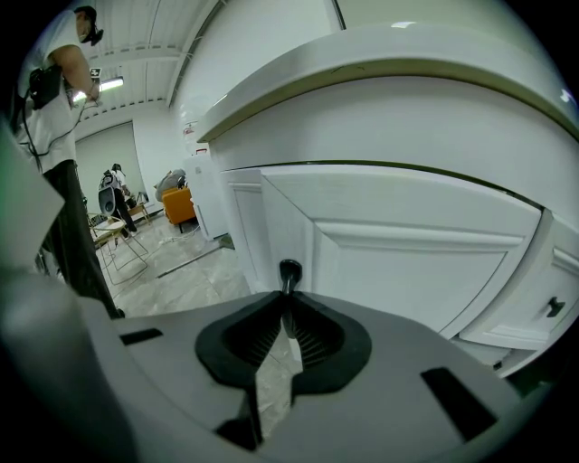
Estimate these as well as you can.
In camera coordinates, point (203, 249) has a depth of 1199 mm.
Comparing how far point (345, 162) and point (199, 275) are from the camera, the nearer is point (345, 162).
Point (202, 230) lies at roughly 1290 mm from the camera.
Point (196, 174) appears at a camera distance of 1078 mm.
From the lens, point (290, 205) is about 99 mm away.
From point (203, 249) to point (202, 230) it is 217 mm.
